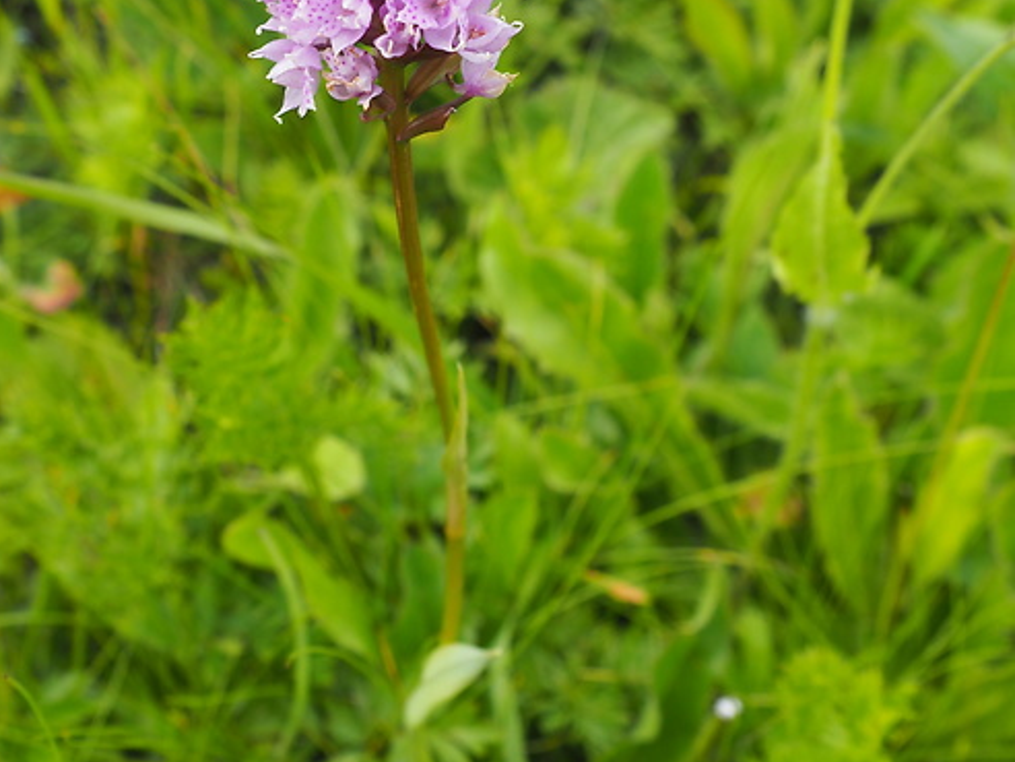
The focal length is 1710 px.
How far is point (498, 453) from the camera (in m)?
0.242
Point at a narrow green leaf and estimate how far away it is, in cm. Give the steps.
Pixel: (848, 494)
Endpoints: (838, 374), (859, 610)
Apparent size = sqrt((859 - 838)^2 + (610 - 374)^2) = 237 px
True size: about 3.4 cm
Depth = focal length * true size / apparent size = 1710 * 3.4 / 237 = 24.5 cm
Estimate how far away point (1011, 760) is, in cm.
23.7
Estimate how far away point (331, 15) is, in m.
0.162
